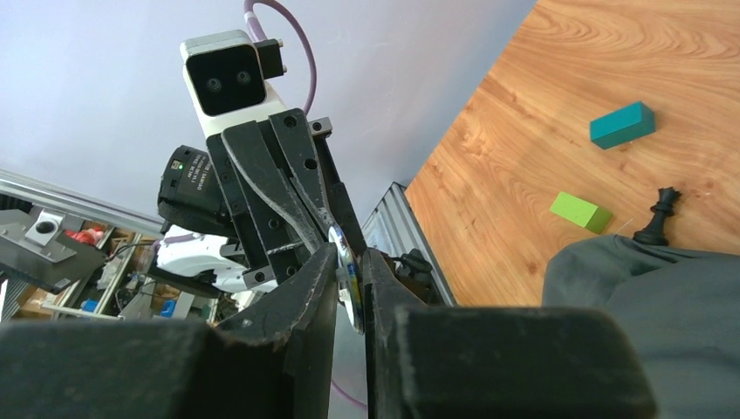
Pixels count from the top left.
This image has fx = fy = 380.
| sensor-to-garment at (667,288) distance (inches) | 10.7 |
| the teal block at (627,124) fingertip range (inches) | 13.9 |
